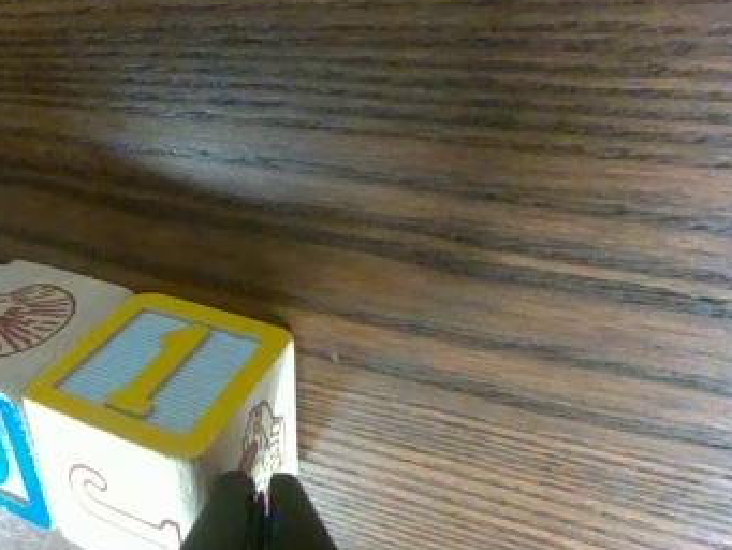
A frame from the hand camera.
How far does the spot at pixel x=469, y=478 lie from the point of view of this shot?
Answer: 111 mm
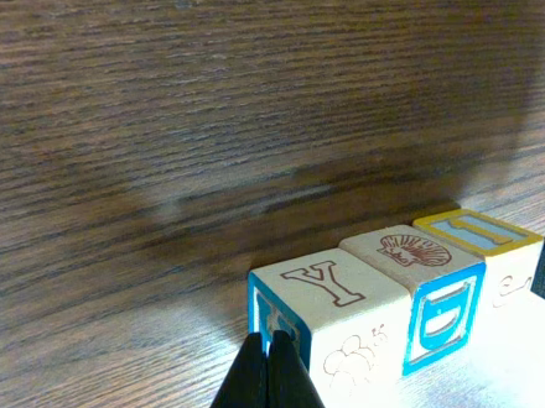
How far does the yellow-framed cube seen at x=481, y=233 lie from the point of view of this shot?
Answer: 128 mm
